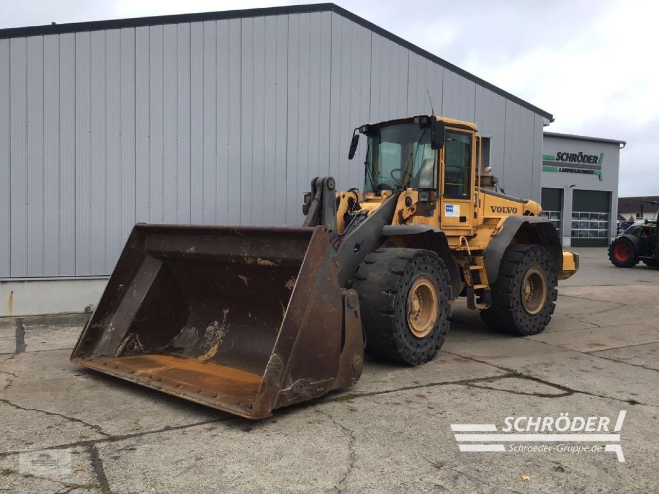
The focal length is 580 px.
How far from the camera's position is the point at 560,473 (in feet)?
11.2

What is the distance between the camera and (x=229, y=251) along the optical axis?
5.20 m

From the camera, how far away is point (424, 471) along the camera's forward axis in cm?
341

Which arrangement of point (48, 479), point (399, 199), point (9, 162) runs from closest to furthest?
point (48, 479) → point (399, 199) → point (9, 162)

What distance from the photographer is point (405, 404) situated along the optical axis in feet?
15.2

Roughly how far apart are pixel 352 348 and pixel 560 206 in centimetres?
3021

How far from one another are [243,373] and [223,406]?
83cm

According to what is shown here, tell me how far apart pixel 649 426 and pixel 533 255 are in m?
3.72

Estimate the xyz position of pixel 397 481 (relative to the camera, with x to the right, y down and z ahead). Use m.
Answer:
(0.38, 1.33, 3.26)

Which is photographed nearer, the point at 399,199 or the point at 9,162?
the point at 399,199

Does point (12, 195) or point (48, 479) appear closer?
point (48, 479)

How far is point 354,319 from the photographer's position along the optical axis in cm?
470

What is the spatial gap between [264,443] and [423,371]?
235 cm

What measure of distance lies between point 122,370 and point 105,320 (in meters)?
0.81

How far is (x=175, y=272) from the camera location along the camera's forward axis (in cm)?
584

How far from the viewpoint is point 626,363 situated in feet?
20.5

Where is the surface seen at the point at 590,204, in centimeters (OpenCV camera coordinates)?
(1521, -250, 3350)

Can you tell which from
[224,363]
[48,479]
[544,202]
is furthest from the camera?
[544,202]

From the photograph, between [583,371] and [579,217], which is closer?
[583,371]

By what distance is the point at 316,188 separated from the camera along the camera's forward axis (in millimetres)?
5789

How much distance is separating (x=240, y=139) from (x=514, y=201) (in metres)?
4.75

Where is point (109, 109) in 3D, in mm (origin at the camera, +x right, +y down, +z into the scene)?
(-3511, -2197, 9180)

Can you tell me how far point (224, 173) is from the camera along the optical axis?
9.95 meters
